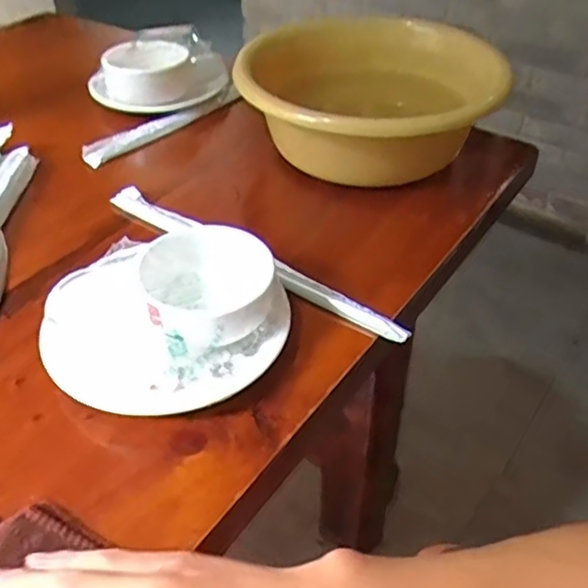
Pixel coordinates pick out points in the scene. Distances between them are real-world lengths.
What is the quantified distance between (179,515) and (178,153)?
0.480 m

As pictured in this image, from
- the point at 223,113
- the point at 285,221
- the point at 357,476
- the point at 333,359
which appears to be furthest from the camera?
the point at 357,476

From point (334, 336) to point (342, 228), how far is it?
0.473ft

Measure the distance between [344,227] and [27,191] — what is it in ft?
0.964

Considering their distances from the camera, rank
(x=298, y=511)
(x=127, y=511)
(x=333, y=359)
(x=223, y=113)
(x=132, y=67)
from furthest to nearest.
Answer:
1. (x=298, y=511)
2. (x=223, y=113)
3. (x=132, y=67)
4. (x=333, y=359)
5. (x=127, y=511)

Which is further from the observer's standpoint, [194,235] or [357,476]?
[357,476]

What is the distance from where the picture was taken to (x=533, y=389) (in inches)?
52.99

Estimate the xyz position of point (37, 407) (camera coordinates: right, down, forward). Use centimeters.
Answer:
(-16.3, 7.2, 39.4)

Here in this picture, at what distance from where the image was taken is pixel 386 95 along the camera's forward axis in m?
0.692

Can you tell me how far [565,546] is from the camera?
0.956 feet

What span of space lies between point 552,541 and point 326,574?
112 millimetres

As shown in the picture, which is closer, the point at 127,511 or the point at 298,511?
the point at 127,511

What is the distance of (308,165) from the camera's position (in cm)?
58.6

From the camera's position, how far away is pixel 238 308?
15.25 inches

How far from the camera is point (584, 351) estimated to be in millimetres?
1436

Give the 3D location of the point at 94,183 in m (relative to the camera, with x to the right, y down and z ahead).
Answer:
(-0.193, -0.107, 0.599)

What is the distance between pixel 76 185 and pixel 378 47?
33.8cm

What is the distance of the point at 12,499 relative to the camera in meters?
0.347

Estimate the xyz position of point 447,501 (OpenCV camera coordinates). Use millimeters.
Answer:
(275, 372, 1113)

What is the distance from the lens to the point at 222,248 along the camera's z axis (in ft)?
1.403

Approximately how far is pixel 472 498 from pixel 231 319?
2.918 feet

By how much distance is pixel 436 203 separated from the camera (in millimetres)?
567

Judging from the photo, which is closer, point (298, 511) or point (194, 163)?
point (194, 163)
